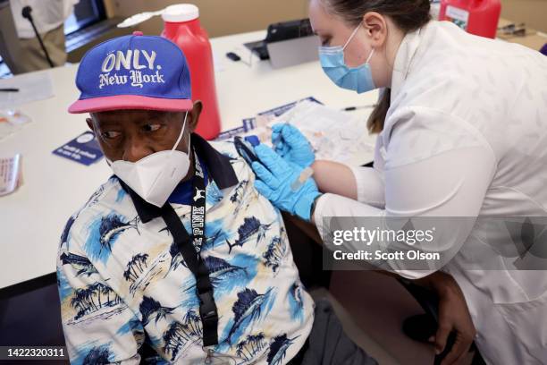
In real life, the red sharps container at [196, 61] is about 281 millimetres long.
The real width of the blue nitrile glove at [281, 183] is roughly 88 millimetres.
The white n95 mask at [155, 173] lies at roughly 885 millimetres from the camera.
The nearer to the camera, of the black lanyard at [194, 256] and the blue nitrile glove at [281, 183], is the black lanyard.
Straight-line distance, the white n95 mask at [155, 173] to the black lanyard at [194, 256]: 145 millimetres.
